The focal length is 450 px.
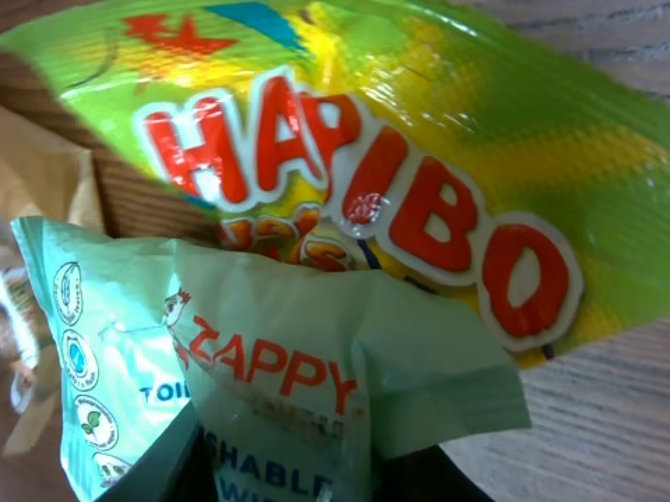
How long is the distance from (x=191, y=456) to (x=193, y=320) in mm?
24

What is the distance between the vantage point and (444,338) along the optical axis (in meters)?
0.08

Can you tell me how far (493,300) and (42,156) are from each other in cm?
16.6

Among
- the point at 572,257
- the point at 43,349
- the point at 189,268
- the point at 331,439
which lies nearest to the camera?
the point at 331,439

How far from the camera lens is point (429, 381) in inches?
2.98

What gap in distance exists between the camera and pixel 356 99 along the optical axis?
11.9cm

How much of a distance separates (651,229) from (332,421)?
92mm

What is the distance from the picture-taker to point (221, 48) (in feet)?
0.43

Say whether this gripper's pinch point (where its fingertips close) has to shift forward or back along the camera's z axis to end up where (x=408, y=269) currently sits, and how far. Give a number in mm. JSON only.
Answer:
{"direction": "forward", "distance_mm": 25}

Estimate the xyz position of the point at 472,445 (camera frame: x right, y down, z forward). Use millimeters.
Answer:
(44, 63, 151)

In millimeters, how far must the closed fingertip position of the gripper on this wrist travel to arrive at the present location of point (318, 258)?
46

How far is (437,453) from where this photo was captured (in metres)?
0.07

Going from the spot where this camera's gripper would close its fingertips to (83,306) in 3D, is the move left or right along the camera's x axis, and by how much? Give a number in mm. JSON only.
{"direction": "left", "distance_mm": 53}

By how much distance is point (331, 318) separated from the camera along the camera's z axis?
3.15 inches

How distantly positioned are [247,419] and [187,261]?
0.128ft

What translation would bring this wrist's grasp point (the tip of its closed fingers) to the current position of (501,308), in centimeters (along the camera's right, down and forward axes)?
(5.0, -2.0, 2.3)

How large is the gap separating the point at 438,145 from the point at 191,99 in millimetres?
75

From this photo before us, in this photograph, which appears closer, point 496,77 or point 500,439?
point 496,77

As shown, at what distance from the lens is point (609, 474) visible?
137 mm

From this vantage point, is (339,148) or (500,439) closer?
(339,148)

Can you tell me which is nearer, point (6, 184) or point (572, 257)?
point (572, 257)

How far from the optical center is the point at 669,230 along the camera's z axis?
0.11 meters

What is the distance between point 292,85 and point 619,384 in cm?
12.0

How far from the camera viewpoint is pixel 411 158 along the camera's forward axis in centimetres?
11.7

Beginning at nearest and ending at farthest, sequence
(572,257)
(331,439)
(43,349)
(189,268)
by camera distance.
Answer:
(331,439), (189,268), (572,257), (43,349)

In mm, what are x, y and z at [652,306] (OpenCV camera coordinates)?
(79, 14, 120)

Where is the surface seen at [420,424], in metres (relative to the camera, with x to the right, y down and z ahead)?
(0.013, 0.028, 0.073)
